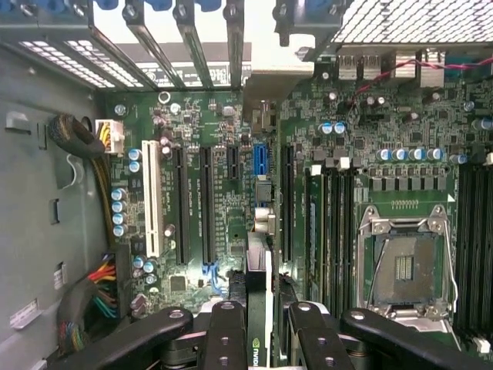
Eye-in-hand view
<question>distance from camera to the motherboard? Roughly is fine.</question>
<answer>23 cm</answer>
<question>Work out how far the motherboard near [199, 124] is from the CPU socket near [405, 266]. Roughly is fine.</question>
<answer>20 cm</answer>
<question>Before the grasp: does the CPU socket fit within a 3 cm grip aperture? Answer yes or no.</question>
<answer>no</answer>
